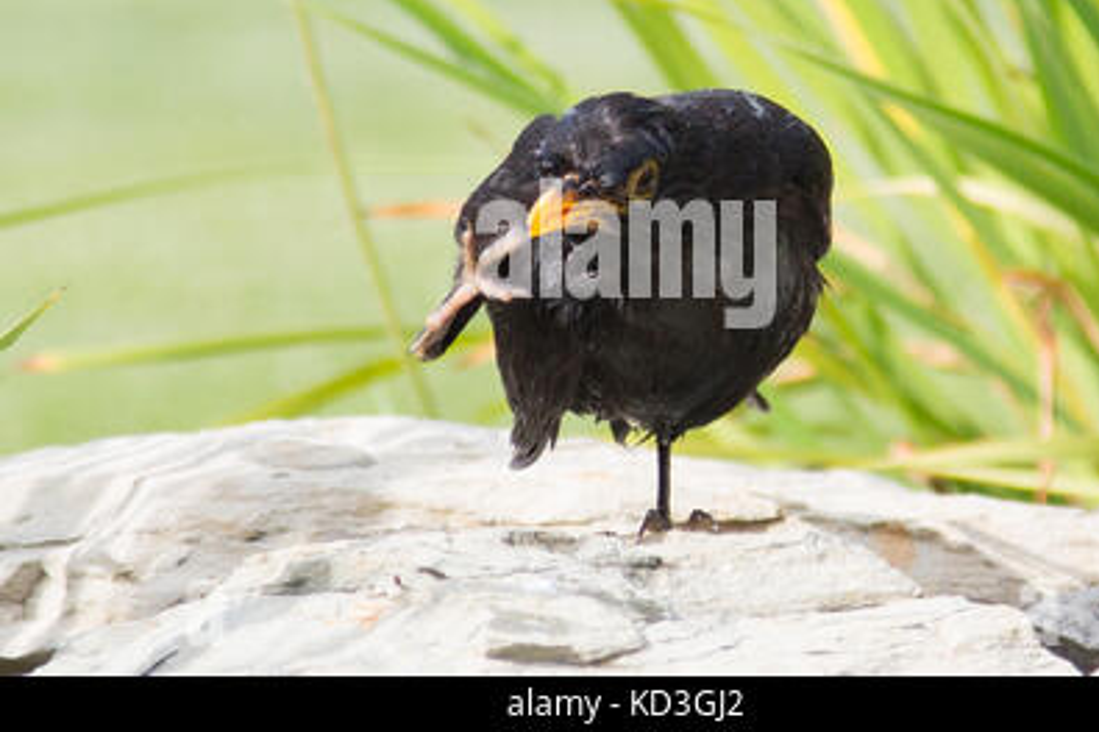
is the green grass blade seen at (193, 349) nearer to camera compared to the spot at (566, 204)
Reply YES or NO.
NO
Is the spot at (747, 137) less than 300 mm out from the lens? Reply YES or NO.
NO
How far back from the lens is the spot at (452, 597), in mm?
Its depth is about 632 mm.
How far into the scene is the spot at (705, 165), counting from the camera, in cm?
The spot at (705, 165) sits about 63.8 cm away.
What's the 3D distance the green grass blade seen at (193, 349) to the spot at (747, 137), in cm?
My estimate is 35.2 cm.
